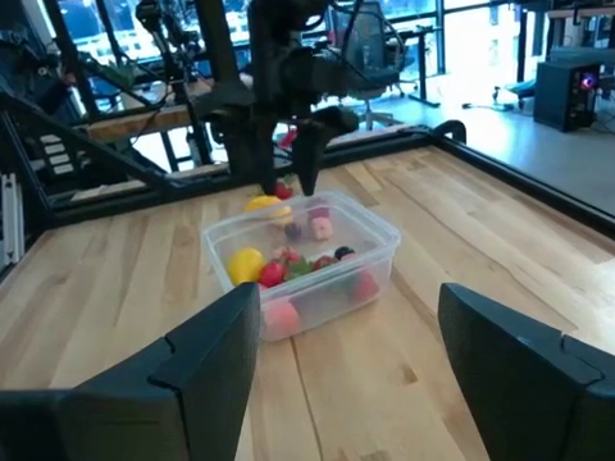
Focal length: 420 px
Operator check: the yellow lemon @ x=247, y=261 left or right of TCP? left
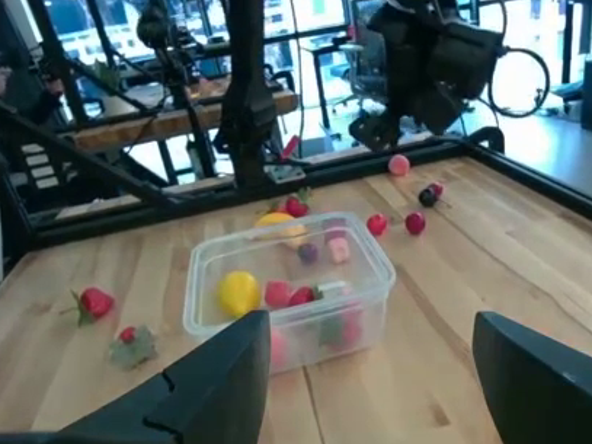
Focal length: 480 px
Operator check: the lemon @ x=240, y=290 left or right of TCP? left
